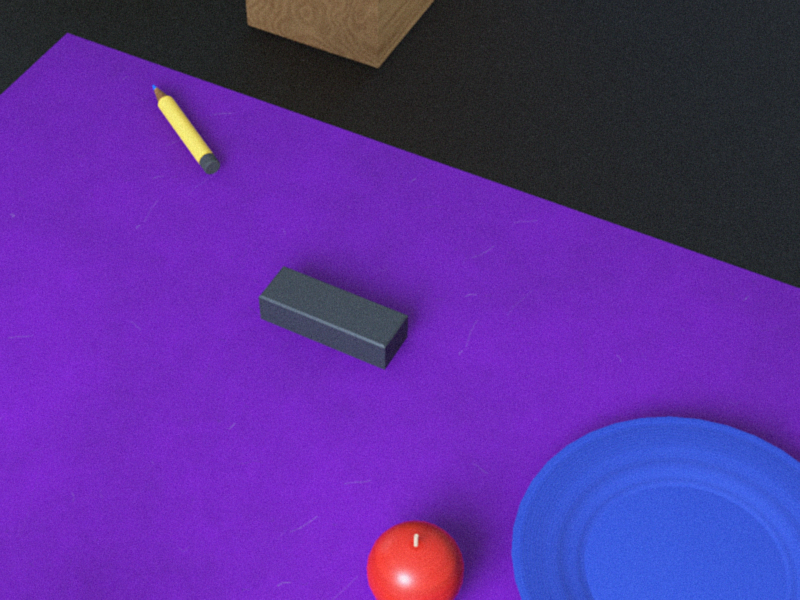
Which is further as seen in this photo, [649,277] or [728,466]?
[649,277]

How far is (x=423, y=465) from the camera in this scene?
99.9 centimetres

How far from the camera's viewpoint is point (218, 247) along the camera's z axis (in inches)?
44.76

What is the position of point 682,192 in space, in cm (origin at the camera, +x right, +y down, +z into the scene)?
(44.3, -16.9, 228.9)

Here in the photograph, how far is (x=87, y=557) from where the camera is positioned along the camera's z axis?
948mm

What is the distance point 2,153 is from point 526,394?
1.604ft

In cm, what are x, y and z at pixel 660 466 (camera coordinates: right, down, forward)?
(17.7, 11.3, 98.9)

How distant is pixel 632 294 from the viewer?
3.630 ft

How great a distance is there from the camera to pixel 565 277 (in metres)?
1.118

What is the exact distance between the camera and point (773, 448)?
0.989 metres

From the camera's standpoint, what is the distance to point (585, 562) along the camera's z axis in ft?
3.096

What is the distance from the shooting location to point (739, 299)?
110.4 cm

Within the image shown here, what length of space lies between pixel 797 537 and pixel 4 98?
747 mm

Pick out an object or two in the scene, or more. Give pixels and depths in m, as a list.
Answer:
- marker (187, 132): 1.206 m

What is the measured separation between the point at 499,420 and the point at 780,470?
0.193 meters

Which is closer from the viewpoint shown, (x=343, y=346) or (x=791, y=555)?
(x=791, y=555)

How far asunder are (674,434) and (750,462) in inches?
2.11

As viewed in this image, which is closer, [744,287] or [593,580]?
[593,580]
